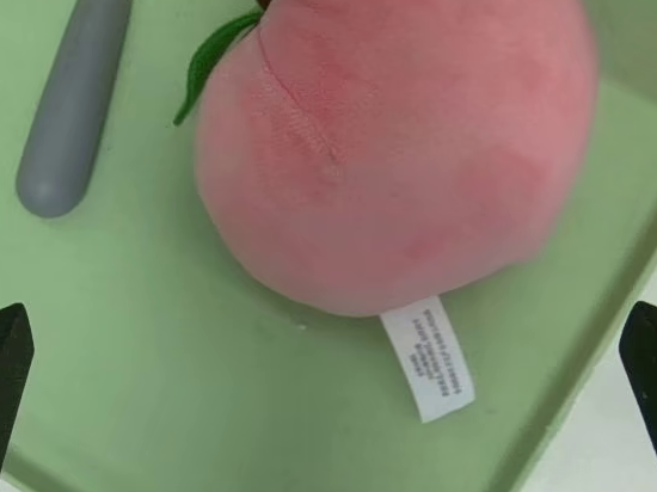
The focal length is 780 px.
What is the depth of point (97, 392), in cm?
28.5
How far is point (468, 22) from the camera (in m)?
0.188
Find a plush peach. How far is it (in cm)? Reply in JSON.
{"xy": [401, 96], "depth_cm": 18.8}
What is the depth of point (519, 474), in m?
0.261
